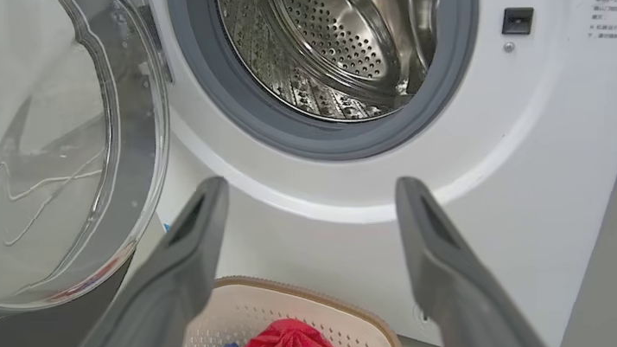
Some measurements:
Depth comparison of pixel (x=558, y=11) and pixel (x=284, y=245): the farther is pixel (x=284, y=245).
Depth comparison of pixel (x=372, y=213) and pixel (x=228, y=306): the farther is pixel (x=228, y=306).
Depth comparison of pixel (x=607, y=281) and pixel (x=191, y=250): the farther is pixel (x=607, y=281).
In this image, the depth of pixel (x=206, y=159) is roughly 59.8 cm.
